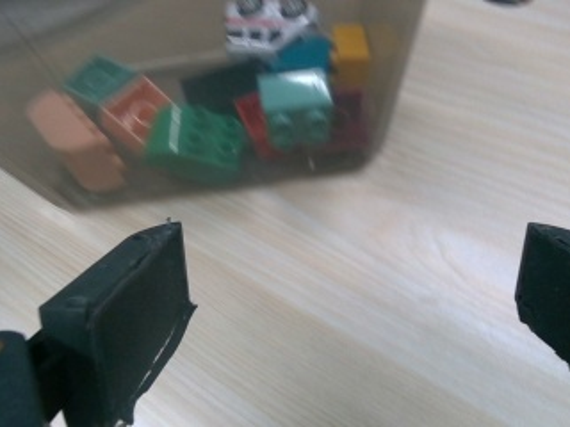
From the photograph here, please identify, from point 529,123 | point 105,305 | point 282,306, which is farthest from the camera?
point 529,123

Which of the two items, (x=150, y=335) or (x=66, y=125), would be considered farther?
(x=66, y=125)

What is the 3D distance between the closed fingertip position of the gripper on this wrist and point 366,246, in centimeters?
8.8

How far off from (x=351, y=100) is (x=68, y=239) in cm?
16.6

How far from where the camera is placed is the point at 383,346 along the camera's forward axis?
168 mm

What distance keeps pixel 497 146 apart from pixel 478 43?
0.106 m

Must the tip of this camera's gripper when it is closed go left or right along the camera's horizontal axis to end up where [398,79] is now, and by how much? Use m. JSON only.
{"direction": "right", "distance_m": 0.033}

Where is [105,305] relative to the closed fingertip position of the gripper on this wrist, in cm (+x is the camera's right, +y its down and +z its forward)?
(-4.7, 0.8, -4.7)

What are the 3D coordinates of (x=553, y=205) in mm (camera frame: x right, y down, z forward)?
(145, -4, 196)

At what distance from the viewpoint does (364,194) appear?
213 mm

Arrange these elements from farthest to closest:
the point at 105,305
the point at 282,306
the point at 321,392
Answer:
the point at 282,306 → the point at 321,392 → the point at 105,305

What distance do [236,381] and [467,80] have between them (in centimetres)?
23.7

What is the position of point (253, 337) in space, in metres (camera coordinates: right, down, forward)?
(-0.014, 0.056, 0.177)

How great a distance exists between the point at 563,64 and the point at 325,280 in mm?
236

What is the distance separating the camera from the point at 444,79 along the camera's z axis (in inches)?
10.22

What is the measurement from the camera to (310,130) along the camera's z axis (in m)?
0.189

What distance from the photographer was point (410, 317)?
173mm

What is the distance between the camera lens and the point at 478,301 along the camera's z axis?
0.569ft

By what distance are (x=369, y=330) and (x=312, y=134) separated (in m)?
0.097

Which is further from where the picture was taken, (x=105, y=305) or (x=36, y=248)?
(x=36, y=248)

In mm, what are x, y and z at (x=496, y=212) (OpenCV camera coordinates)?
(113, -1, 198)

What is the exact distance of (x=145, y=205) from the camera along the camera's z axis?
22.4 cm

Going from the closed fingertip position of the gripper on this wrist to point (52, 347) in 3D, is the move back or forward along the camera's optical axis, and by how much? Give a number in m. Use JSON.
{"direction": "back", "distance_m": 0.049}

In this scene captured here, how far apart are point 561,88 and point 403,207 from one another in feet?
0.499

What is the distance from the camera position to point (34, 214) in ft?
0.753

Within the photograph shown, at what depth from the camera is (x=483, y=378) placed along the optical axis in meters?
0.156

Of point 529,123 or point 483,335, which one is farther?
point 529,123
